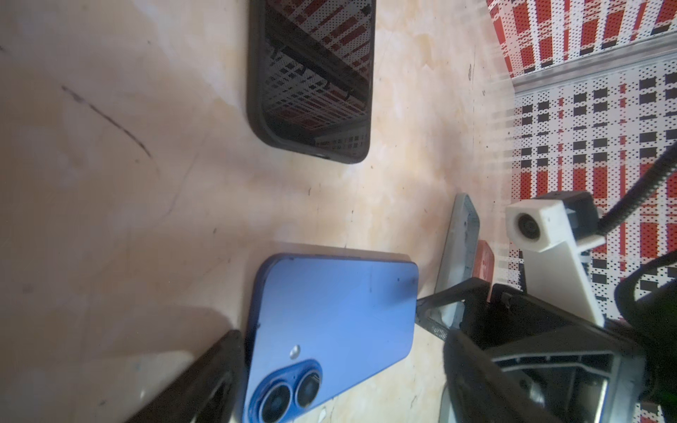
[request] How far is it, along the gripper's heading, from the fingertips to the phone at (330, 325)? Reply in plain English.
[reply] Looking down the gripper's axis, the fingertips are behind the phone at (330, 325) by 26mm.
